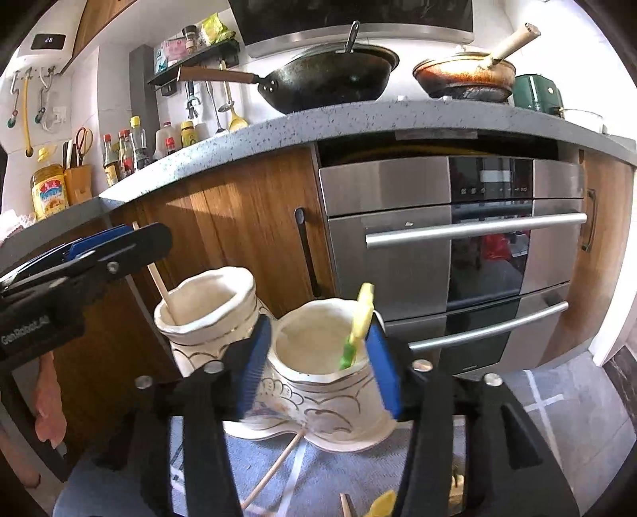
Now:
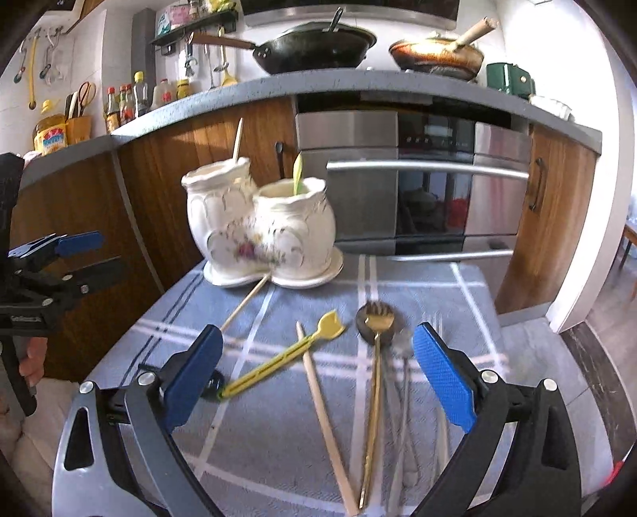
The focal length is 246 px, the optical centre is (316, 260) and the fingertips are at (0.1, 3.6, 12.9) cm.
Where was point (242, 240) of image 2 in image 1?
[258, 406]
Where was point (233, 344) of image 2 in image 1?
[262, 515]
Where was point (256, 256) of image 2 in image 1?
[281, 418]
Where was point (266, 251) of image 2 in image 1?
[295, 421]
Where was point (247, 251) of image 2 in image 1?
[267, 413]
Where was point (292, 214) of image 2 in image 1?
[332, 394]
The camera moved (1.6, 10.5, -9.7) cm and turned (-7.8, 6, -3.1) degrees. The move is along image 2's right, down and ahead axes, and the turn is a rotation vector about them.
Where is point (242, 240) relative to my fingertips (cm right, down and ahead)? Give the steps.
Same point in image 1: (258, 406)
Lens distortion: too large to triangulate
Depth by eye ≈ 25.7 cm
Right of the camera ≈ -8.0 cm
Down from the camera ≈ -2.2 cm
From the fingertips = (right, down, depth) - fingertips = (-8.0, -2.2, 25.7) - (0.1, 3.6, 12.9) = (-8.1, -5.8, 12.8) cm
Would closing now pinch that exact spot? no
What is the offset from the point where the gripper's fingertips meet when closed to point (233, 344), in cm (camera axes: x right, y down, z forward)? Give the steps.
Same point in image 1: (262, 515)
Lens distortion: too large to triangulate
Depth by eye ≈ 23.0 cm
Right of the camera ≈ -8.5 cm
Down from the camera ≈ 8.5 cm
From the fingertips = (right, down, depth) - fingertips = (-8.5, 8.5, 23.0) - (0.1, 3.6, 12.9) = (-8.6, 4.9, 10.1) cm
Would closing now pinch that exact spot? no
